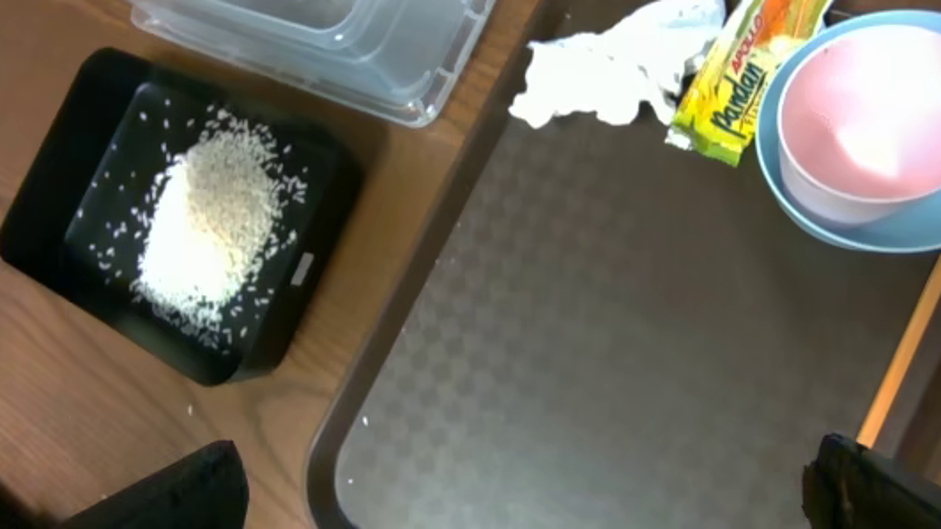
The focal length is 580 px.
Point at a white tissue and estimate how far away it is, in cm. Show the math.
Pixel: (614, 69)
Opposite edges: (510, 113), (708, 47)
Size in the image = √((708 − 510)² + (113 − 47)²) = 209 px
True size ≈ 11.8 cm
Depth = focal length × true size ÷ size in the image = 580 × 11.8 ÷ 209 = 32.7 cm
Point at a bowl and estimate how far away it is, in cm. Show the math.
Pixel: (888, 103)
Opposite edges: (843, 36), (920, 199)
Size in the image = √((920 − 843)² + (199 − 36)²) = 180 px
True size ≈ 7.5 cm
Depth = focal length × true size ÷ size in the image = 580 × 7.5 ÷ 180 = 24.2 cm
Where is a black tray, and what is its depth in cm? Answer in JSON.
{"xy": [630, 344], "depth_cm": 32.7}
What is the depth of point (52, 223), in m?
0.474
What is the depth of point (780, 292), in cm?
30.8
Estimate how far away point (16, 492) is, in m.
0.450
